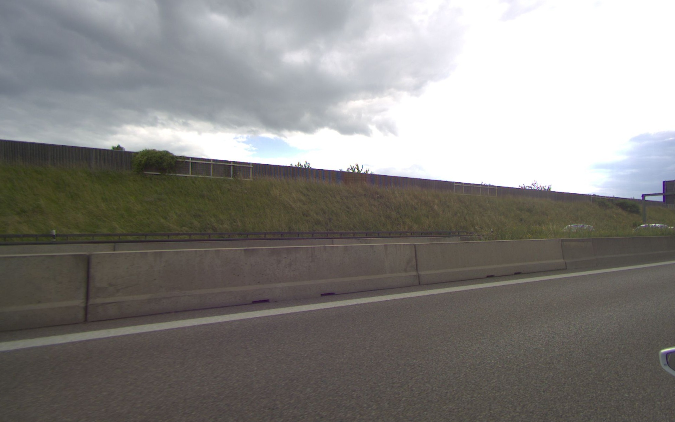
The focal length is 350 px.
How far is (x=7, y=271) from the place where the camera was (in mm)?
4411

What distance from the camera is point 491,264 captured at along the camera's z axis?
900 cm

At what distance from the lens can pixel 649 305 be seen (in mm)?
5954

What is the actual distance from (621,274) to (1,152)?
40.1 metres

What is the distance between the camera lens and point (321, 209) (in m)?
35.9

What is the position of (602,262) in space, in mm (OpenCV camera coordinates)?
(8968, 1666, 11676)

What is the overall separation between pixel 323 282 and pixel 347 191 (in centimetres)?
3489

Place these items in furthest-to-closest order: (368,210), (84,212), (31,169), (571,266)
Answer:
(368,210)
(31,169)
(84,212)
(571,266)

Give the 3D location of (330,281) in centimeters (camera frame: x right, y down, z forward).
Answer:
(-14, 129, 662)

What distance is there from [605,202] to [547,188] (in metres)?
17.5

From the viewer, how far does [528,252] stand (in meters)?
9.95

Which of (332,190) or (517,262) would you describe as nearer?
(517,262)

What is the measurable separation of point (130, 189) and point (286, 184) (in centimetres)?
1483

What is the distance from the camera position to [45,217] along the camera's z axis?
24.1 m

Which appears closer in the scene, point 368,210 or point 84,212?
point 84,212

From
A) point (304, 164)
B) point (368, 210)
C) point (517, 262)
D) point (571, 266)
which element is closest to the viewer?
point (517, 262)

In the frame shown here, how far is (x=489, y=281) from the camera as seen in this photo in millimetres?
7924

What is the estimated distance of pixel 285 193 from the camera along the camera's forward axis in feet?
118

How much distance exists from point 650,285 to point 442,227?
3288 centimetres

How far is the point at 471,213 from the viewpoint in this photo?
47690mm

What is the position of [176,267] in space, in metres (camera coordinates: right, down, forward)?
(-2.47, 0.82, 5.33)

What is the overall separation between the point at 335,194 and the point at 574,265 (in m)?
29.9

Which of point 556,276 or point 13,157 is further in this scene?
point 13,157
